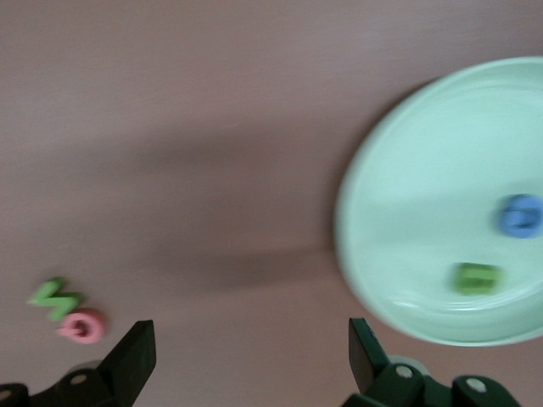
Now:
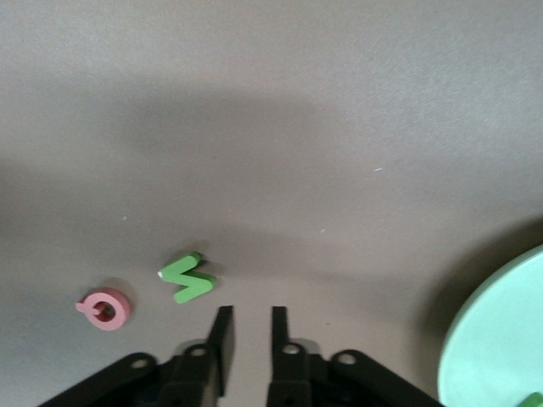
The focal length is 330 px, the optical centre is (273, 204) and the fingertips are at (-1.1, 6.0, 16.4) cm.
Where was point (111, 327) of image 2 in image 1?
[93, 340]
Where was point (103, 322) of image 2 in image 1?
[85, 337]
